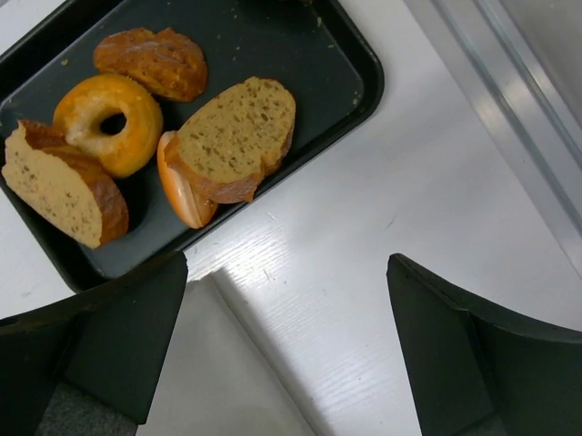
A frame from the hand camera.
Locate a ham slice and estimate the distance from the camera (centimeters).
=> I'd need a view that shows the ham slice, and this one doesn't.
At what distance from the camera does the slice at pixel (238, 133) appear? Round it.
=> Approximately 28 cm
